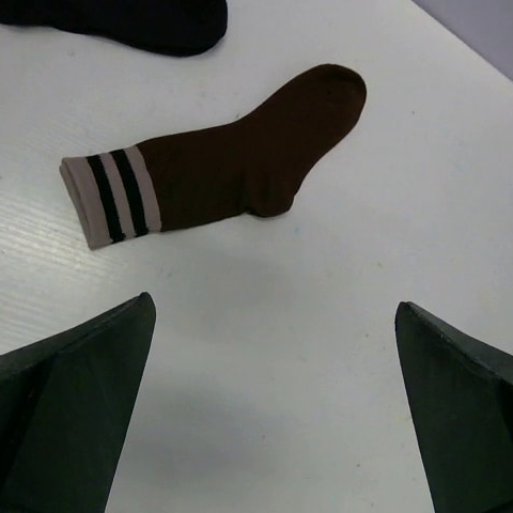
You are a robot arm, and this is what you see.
the sock at (191,179) left/right of gripper	left
approach-axis distance from the fingertips to the sock at (191,179) (centimeters)	19.8
